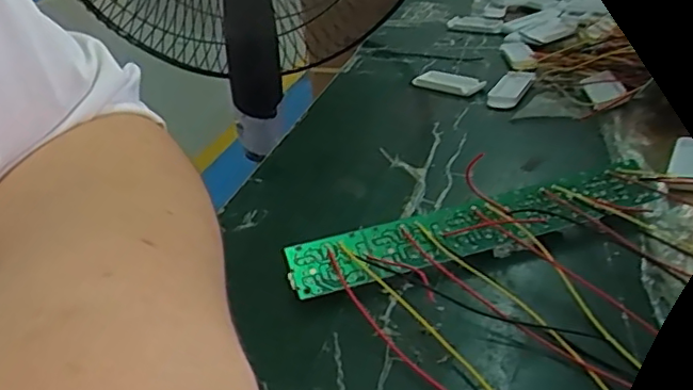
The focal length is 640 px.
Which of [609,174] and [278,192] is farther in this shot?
[278,192]

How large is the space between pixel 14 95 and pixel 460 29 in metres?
0.47

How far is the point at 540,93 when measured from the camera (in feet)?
1.49

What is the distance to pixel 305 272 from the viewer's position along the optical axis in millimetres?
267

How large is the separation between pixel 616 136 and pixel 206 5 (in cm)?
36.1

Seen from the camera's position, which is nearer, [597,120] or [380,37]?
[597,120]

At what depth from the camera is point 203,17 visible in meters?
0.57

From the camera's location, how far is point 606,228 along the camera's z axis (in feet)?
0.96

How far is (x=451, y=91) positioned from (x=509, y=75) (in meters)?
0.04

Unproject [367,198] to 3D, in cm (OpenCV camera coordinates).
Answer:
(1.1, 0.2, 34.6)

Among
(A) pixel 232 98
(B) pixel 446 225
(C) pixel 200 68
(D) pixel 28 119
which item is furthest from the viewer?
(A) pixel 232 98

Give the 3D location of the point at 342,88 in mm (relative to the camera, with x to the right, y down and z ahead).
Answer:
(-3, -88, 531)

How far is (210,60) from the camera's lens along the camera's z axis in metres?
0.64

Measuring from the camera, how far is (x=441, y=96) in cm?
47.1

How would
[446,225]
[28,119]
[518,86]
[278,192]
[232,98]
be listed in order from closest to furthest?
[28,119] → [446,225] → [278,192] → [518,86] → [232,98]

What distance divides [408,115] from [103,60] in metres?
0.23

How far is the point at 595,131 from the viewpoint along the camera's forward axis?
38.5cm

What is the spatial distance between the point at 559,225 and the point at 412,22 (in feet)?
1.42

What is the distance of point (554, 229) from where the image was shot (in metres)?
0.29

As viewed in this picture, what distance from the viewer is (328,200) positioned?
13.81 inches

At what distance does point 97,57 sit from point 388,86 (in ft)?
0.89

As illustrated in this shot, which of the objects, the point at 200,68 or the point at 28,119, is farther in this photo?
the point at 200,68

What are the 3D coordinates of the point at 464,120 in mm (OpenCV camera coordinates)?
(79, -50, 430)
